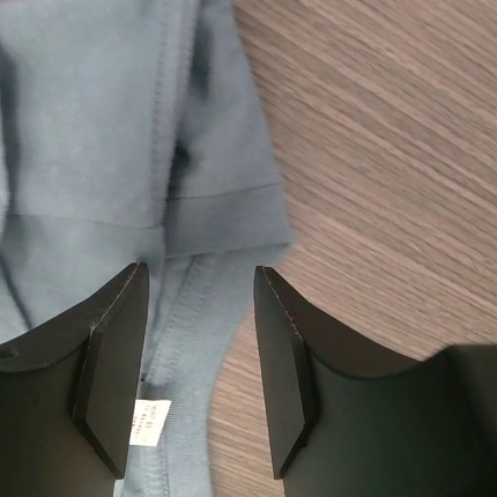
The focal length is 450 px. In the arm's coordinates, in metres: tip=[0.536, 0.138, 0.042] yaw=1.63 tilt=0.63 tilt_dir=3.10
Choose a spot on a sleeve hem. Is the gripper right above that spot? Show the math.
Sleeve hem: at (217, 202)
Where the gripper would land: (196, 259)
Gap right in the image: about 0.007 m
Gap up in the image: about 0.022 m
Image right, in the arm's axes = (cos(yaw), sin(yaw)) = (cos(1.63), sin(1.63)) = (-0.059, 0.998)
Image up, in the arm's axes = (-sin(yaw), cos(yaw)) = (-0.998, -0.059)
Move = gap right * image right + gap up * image up = 0.007 * (-0.059, 0.998) + 0.022 * (-0.998, -0.059) = (-0.022, 0.006) m
Goal = tip + move = (0.536, 0.138) + (-0.022, 0.006) = (0.514, 0.144) m
Length of the move = sqrt((-0.022)^2 + 0.006^2) = 0.023 m
Lined up (within 0.02 m)? 0.023 >= 0.02, so no
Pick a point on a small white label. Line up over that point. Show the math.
Small white label: at (146, 423)
Where the gripper would land: (196, 259)
Gap right in the image: about -0.020 m
Gap up in the image: about -0.067 m
Image right, in the arm's axes = (cos(yaw), sin(yaw)) = (cos(1.63), sin(1.63)) = (-0.059, 0.998)
Image up, in the arm's axes = (-sin(yaw), cos(yaw)) = (-0.998, -0.059)
Move = gap right * image right + gap up * image up = -0.020 * (-0.059, 0.998) + (-0.067) * (-0.998, -0.059) = (0.068, -0.016) m
Goal = tip + move = (0.536, 0.138) + (0.068, -0.016) = (0.604, 0.122) m
Length of the move = sqrt(0.068^2 + (-0.016)^2) = 0.070 m
Lined up before the move (within 0.02 m)? 0.070 >= 0.02, so no
